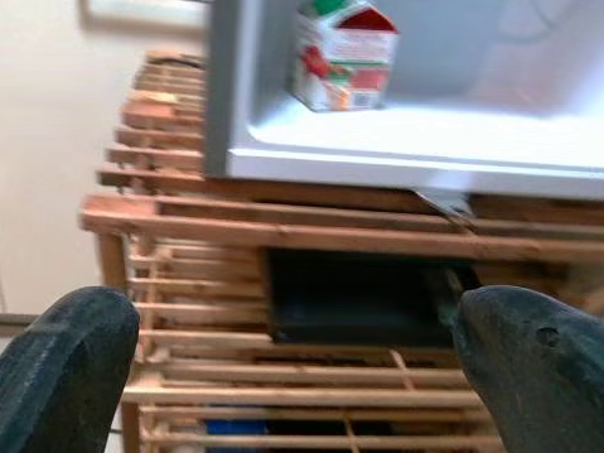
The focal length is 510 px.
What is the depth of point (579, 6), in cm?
51.3
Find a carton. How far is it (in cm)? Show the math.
Location: (344, 44)
Endpoints: (295, 41), (396, 48)
Apparent size = √((396 - 295)² + (48 - 41)²) = 101 px
Real size ≈ 9.1 cm
Depth = focal length × real size / apparent size = 510 × 9.1 / 101 = 46.0 cm
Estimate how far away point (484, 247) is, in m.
0.399
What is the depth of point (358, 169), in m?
0.427
